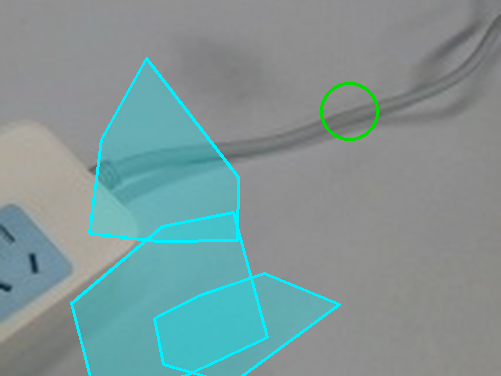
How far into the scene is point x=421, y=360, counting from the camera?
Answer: roughly 0.286 meters
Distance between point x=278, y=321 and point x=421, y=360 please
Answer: roughly 0.065 meters
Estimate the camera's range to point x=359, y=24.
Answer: roughly 0.431 meters
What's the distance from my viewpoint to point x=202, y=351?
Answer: roughly 0.246 meters
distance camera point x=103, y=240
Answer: roughly 0.222 meters
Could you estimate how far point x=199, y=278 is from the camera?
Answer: roughly 0.265 meters
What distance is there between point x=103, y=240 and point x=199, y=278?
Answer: roughly 0.056 meters
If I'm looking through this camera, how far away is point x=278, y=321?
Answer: roughly 0.268 meters
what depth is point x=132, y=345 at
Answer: roughly 0.236 meters
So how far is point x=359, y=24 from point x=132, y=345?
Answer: roughly 0.282 meters
